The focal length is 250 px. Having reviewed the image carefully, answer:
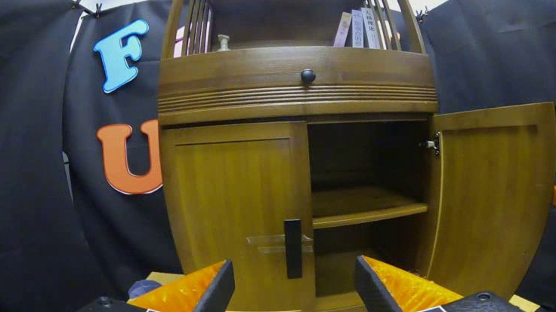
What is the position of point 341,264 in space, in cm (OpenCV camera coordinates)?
(18.9, 37.9, 64.9)

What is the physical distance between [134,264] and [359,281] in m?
1.01

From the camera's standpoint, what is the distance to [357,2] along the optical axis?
638 millimetres

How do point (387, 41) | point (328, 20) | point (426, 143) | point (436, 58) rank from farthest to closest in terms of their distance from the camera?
point (436, 58) > point (328, 20) > point (387, 41) > point (426, 143)

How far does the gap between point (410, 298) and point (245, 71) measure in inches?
16.09

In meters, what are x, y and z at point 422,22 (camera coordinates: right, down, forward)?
(0.777, -0.847, 0.962)

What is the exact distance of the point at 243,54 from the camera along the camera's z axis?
390 millimetres

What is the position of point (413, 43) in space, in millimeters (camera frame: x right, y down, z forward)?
(294, -288, 418)

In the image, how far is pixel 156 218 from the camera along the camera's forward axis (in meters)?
0.79

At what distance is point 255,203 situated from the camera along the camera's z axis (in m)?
0.41

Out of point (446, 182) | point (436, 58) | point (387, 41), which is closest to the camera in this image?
point (446, 182)

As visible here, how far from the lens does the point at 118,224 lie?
75.5cm

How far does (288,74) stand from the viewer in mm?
390

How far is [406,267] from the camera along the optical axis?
50.0 centimetres

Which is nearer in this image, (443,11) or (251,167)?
(251,167)

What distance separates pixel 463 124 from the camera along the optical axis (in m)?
0.32

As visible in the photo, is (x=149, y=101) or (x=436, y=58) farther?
(x=436, y=58)

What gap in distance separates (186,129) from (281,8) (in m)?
0.63

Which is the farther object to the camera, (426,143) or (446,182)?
(426,143)

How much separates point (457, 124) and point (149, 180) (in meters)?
0.91

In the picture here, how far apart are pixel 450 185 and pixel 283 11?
2.591 feet

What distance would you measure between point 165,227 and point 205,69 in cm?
69.0

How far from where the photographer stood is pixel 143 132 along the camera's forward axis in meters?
0.78
